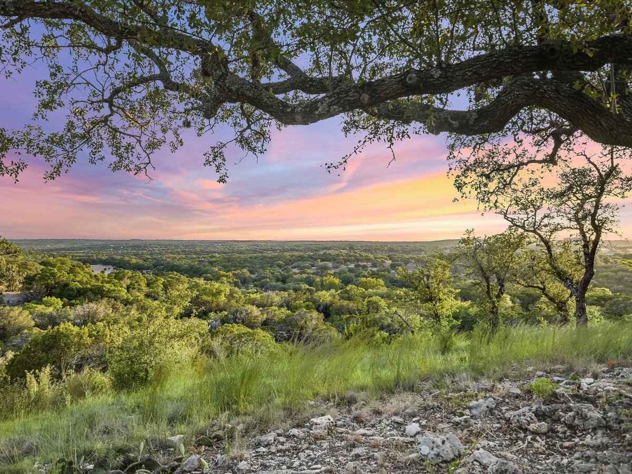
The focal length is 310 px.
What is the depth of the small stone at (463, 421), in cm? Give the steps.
Edge pixels: (452, 422), (472, 419)
Actual size ≈ 18.0 cm
Apparent size = √((472 − 452)² + (422 − 419)²) = 20 px
Depth = focal length × actual size / apparent size = 310 × 18.0 / 20 = 279.0 cm
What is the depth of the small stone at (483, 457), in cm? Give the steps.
Edge pixels: (474, 450), (493, 463)
Actual size ≈ 16.5 cm
Apparent size = √((493 − 474)² + (463 − 450)²) = 23 px
Depth = focal length × actual size / apparent size = 310 × 16.5 / 23 = 222.4 cm
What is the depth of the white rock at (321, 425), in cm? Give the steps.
Edge pixels: (309, 423), (333, 423)
Actual size ≈ 24.0 cm
Apparent size = 333 − 309 = 24 px
Depth = focal length × actual size / apparent size = 310 × 24.0 / 24 = 310.0 cm
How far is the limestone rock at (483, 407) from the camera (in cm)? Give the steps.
Edge pixels: (470, 411), (495, 401)
Actual size ≈ 26.5 cm
Apparent size = √((495 − 470)² + (411 − 401)²) = 27 px
Depth = focal length × actual size / apparent size = 310 × 26.5 / 27 = 304.3 cm
